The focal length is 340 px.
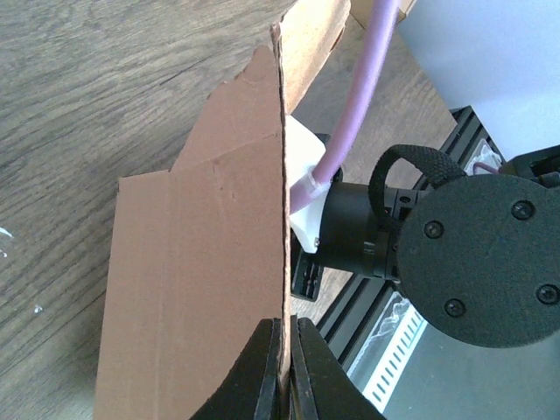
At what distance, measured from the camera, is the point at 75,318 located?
269mm

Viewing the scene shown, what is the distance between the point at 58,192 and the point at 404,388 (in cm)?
43.5

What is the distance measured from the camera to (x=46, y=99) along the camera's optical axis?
29.0cm

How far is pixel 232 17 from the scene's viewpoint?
1.343ft

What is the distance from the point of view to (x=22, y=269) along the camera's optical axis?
0.846ft

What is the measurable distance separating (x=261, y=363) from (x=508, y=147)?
749 millimetres

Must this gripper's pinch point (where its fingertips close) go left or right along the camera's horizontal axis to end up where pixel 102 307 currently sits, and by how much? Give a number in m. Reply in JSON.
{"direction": "left", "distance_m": 0.149}

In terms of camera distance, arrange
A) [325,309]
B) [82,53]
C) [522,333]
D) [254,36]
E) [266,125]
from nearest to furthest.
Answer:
[522,333] < [266,125] < [82,53] < [325,309] < [254,36]

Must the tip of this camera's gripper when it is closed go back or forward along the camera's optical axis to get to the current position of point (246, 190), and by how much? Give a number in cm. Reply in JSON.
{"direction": "forward", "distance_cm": 4.7}

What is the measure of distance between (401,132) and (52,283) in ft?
1.589

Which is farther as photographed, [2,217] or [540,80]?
[540,80]

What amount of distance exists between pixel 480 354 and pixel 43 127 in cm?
61.9

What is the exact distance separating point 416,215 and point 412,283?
2.4 centimetres

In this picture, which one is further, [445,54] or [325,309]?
[445,54]

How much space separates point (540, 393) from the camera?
570mm

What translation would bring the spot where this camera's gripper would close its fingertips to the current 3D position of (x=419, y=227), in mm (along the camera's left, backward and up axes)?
(-46, -22, 30)

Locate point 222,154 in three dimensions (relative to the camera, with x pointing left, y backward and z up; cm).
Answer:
(2.9, -16.1, 2.7)

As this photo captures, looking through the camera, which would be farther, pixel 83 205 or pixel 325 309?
pixel 325 309

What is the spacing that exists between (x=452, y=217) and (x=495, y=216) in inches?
0.50

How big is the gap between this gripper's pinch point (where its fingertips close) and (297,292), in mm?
114

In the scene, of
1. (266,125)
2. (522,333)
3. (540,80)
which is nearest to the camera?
(522,333)

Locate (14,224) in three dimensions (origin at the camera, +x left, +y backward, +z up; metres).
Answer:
(0.207, -0.261, -0.009)

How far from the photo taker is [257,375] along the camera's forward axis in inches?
2.46

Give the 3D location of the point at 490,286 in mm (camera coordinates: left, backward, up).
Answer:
(-67, -111, -24)

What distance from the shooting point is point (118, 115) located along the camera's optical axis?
1.044ft

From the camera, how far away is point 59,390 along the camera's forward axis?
25.4cm

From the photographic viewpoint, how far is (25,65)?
288 millimetres
